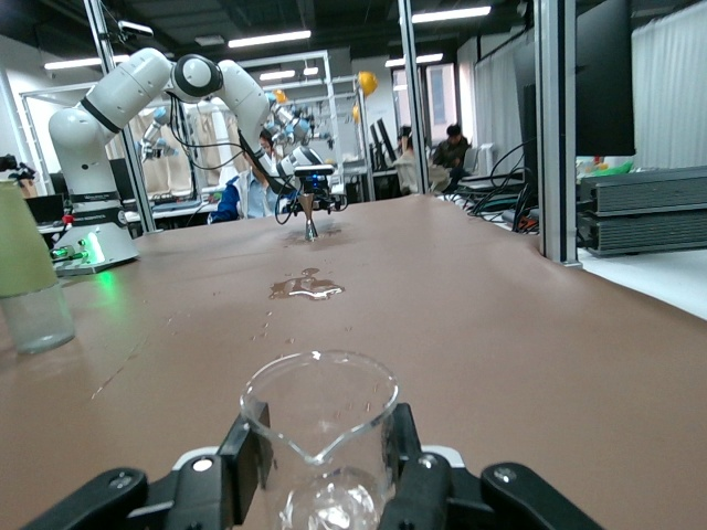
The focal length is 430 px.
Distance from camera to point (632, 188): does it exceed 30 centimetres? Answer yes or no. yes
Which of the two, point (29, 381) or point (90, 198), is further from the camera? point (90, 198)
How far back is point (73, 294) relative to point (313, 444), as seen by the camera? 73.3 centimetres
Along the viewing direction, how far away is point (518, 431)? 30.7 centimetres
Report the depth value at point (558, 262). 64.8 centimetres
